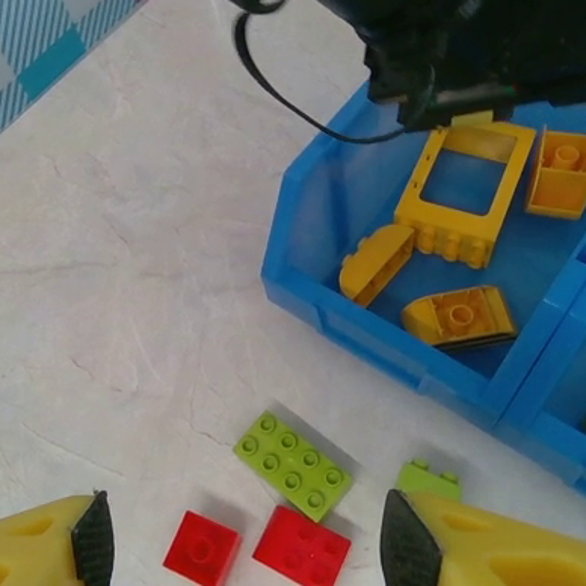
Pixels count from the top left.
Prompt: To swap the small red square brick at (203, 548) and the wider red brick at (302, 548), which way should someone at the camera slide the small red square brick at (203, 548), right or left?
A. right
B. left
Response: A

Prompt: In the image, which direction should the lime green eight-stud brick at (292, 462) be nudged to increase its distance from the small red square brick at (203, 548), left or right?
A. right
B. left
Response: A

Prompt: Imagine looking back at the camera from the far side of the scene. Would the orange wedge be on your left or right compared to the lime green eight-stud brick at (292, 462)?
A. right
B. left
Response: B

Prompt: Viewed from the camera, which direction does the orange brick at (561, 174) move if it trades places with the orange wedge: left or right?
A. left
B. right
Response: A

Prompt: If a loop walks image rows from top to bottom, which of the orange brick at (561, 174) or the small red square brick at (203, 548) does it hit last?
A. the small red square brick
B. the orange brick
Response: A

